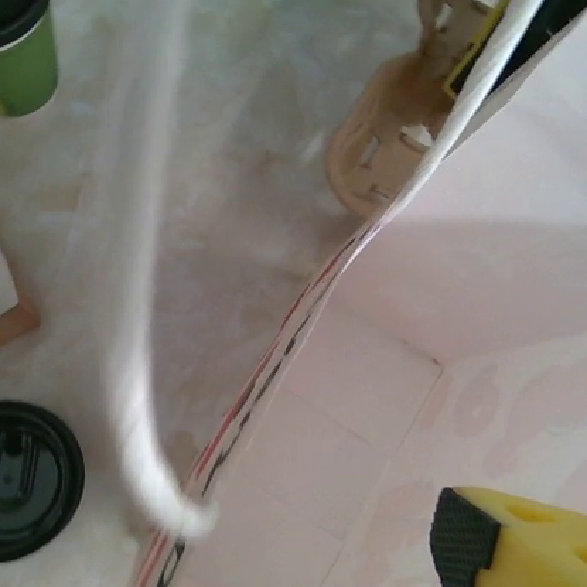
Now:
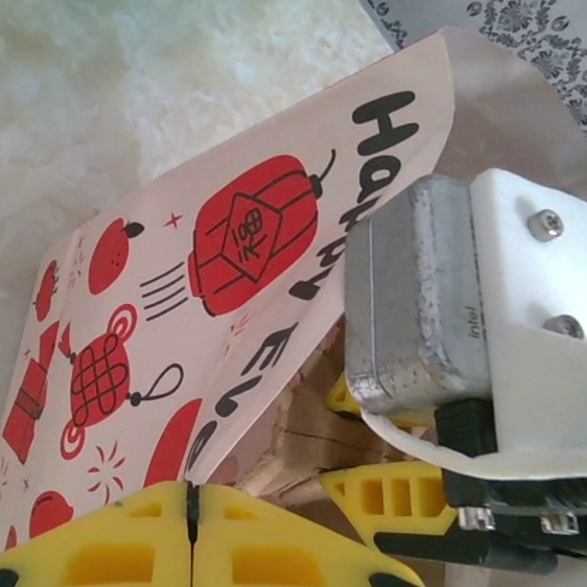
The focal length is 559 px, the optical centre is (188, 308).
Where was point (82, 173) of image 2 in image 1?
[247, 121]
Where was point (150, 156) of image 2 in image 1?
[309, 87]
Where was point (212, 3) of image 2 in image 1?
out of view
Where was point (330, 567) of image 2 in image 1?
on the gripper
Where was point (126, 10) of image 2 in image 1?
out of view
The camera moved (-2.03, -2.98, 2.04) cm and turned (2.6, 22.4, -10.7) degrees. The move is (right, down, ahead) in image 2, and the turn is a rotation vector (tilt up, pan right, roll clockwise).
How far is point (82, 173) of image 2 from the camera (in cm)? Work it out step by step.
In image 1: (247, 121)
Lens distortion: small
Without the rotation = (247, 121) rotated by (-2.6, -22.4, 10.7) degrees = (58, 138)
Parallax in y = 138 - 173 = -35 px
Pixels from centre = 138 - 308 = -170 px
Depth = (focal length * move down - pixels from centre * move ahead) / parallax = (559 * (-2.98) - (-170) * 2.04) / (-35) = (-1665.82 - (-346.8)) / (-35) = -1319.02 / (-35) = 37.7 cm
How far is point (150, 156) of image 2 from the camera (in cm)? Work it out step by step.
In image 1: (309, 87)
Lens distortion: small
Without the rotation = (309, 87) rotated by (-2.6, -22.4, 10.7) degrees = (124, 125)
Parallax in y = 125 - 156 = -31 px
Pixels from centre = 125 - 308 = -183 px
Depth = (focal length * move down - pixels from centre * move ahead) / parallax = (559 * (-2.98) - (-183) * 2.04) / (-31) = (-1665.82 - (-373.32)) / (-31) = -1292.5 / (-31) = 41.7 cm
